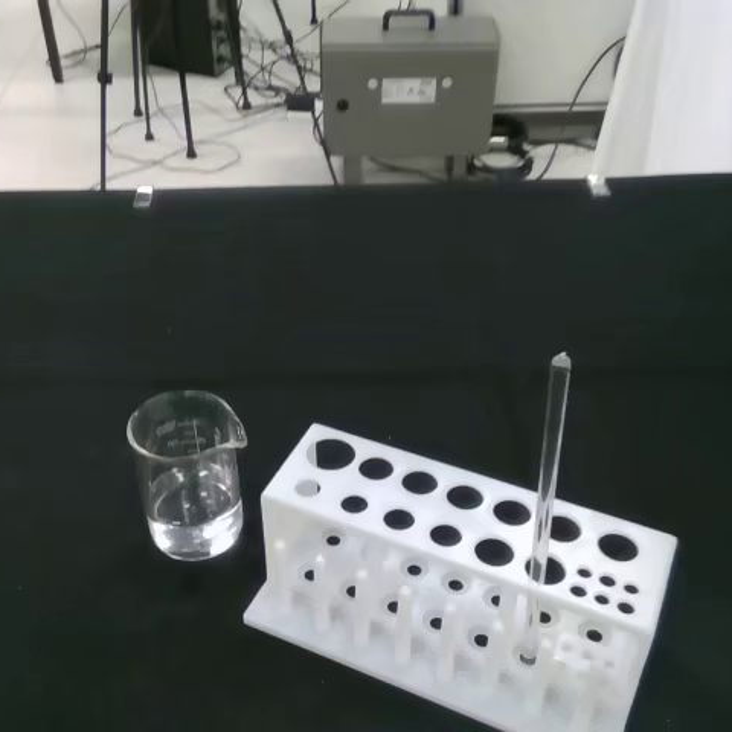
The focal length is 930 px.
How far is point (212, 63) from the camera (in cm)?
315.8
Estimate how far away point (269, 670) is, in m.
0.559
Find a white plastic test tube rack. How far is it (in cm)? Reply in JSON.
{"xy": [398, 549], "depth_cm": 52.5}
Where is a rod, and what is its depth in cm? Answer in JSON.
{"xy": [560, 366], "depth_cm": 39.0}
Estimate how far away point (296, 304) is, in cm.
85.8
